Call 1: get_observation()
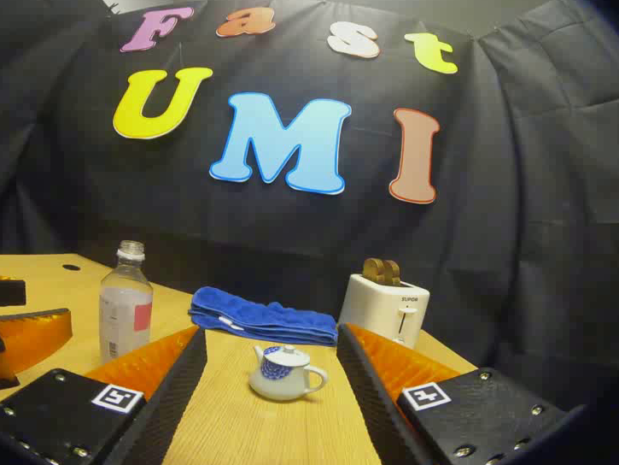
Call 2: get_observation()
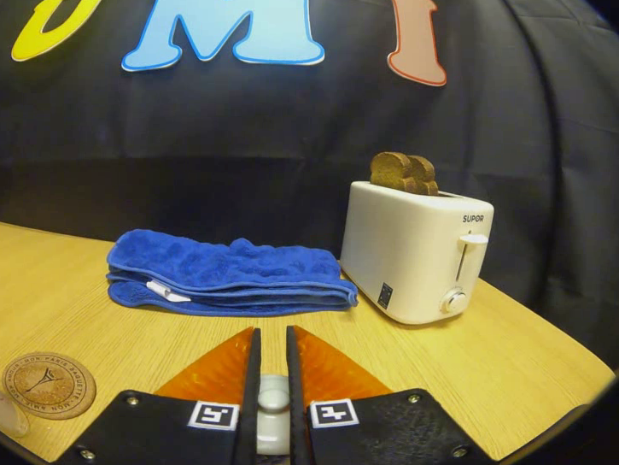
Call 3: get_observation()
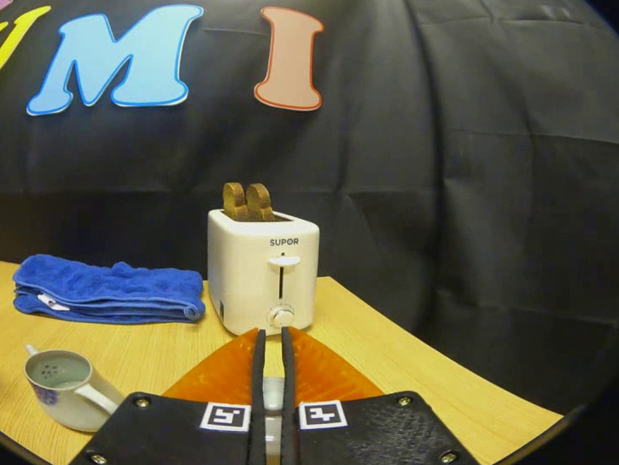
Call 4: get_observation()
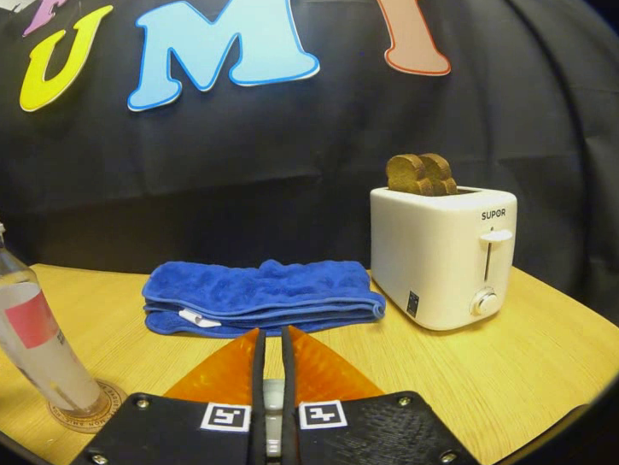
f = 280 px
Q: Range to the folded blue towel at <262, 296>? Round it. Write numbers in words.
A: Thirteen inches.
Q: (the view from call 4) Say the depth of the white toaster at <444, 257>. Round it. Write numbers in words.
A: Ten inches.
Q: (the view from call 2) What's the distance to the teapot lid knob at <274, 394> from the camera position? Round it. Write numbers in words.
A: Three inches.
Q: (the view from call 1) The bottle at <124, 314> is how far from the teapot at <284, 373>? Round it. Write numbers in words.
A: Eight inches.
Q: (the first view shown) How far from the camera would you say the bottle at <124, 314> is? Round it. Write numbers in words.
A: Eight inches.
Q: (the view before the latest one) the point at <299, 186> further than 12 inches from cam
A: Yes.
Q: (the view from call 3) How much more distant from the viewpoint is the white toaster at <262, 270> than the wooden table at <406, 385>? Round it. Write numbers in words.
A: Three inches.
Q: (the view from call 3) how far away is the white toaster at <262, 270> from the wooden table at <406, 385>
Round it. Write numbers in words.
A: Nine inches.
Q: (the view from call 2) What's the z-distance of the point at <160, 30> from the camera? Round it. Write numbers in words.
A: Twelve inches.
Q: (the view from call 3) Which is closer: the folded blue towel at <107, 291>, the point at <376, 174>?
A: The folded blue towel at <107, 291>.
